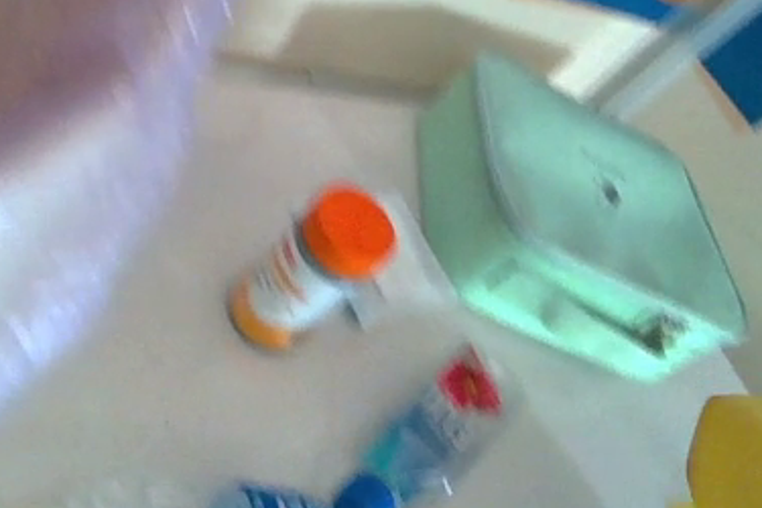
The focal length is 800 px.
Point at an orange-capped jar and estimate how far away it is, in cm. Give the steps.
Location: (340, 244)
Opposite edges: (280, 240), (345, 301)
Size in the image = √((345 - 280)² + (301 - 240)²) = 89 px
Real size ≈ 5.0 cm
Depth = focal length · real size / size in the image = 800 · 5.0 / 89 = 44.9 cm
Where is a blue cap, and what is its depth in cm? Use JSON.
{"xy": [366, 500], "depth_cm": 40.8}
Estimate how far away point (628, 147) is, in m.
0.720
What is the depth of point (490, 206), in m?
0.578
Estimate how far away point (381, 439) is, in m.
0.478
